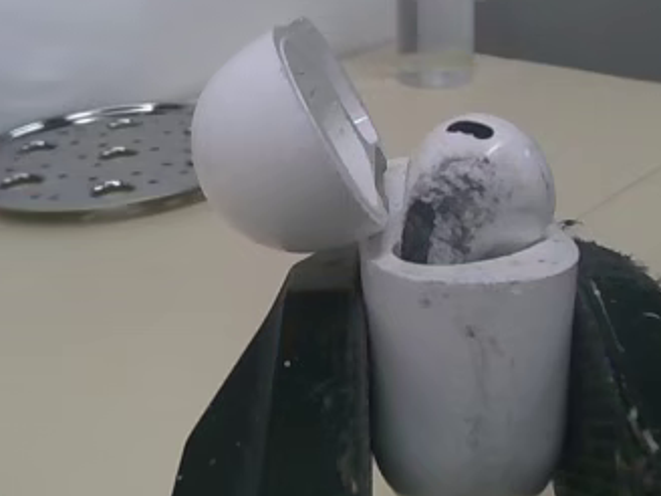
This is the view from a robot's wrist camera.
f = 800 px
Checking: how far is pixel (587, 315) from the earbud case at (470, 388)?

1.3cm

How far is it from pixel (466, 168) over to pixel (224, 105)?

2.4cm

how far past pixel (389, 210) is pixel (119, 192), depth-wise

47.5cm

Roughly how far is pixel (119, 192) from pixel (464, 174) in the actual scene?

50.6cm

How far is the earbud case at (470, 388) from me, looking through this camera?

7.0cm

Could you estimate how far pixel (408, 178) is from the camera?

7.5cm

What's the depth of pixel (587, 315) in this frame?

7.2cm

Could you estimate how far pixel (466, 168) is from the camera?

7.1cm

